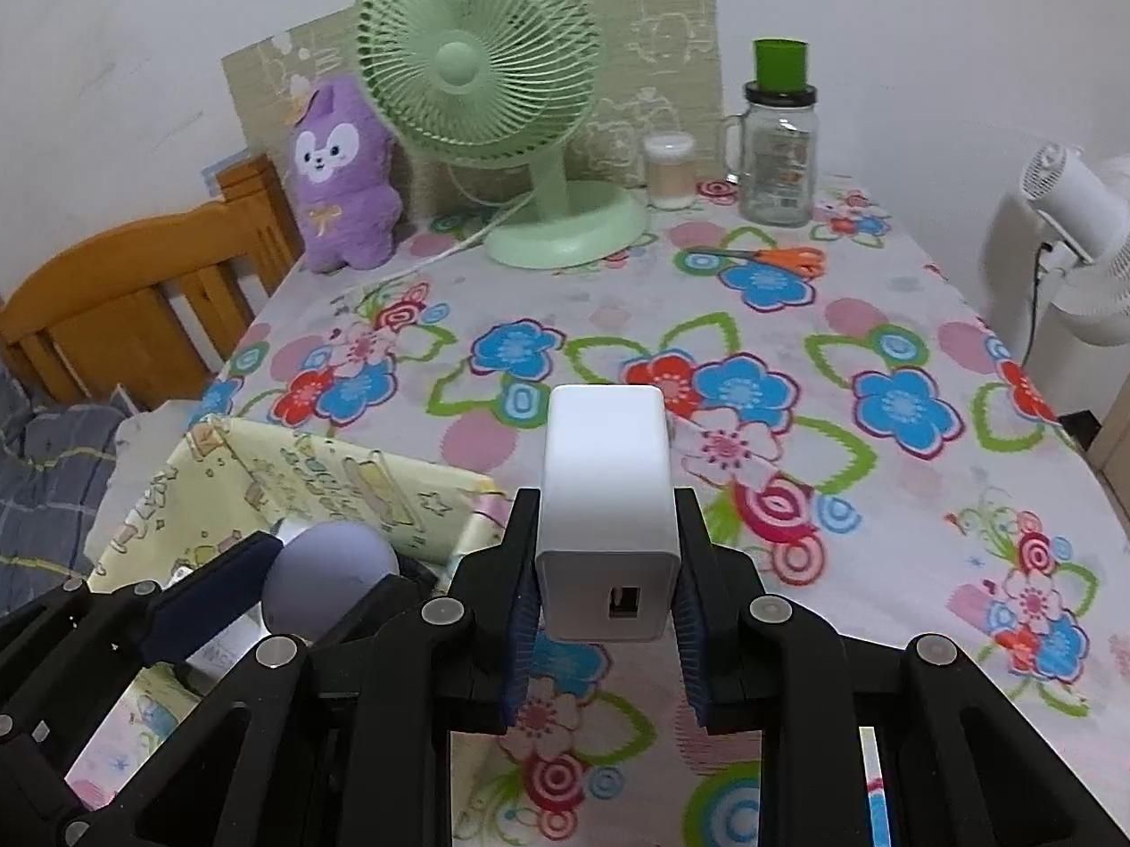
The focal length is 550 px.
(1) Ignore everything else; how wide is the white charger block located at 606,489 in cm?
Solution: 2.5
